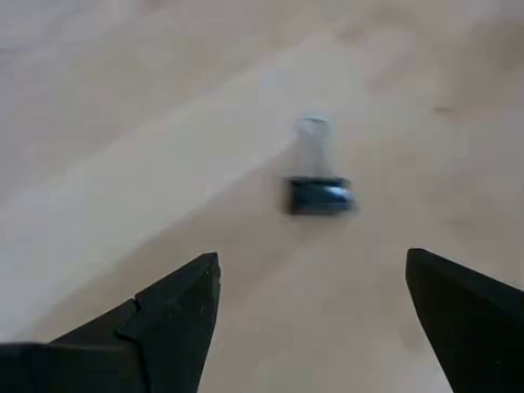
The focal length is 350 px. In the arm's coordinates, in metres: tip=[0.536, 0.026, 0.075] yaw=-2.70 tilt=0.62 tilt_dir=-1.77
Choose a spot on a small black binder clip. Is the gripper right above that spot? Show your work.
Small black binder clip: at (318, 193)
Where the gripper would land: (241, 256)
Error right in the picture ≈ 0.040 m
Error up in the picture ≈ 0.033 m
Picture right, in the arm's axes = (cos(yaw), sin(yaw)) = (cos(-2.70), sin(-2.70)) = (-0.904, -0.427)
Picture up, in the arm's axes = (-sin(yaw), cos(yaw)) = (0.427, -0.904)
Move = error right · picture right + error up · picture up = 0.040 · (-0.904, -0.427) + 0.033 · (0.427, -0.904) = (-0.022, -0.047) m
Goal = tip + move = (0.536, 0.026) + (-0.022, -0.047) = (0.514, -0.021) m
Distance to move = √((-0.022)² + (-0.047)²) = 0.052 m
Lined up (within 0.02 m)? 0.052 ≥ 0.02, so no
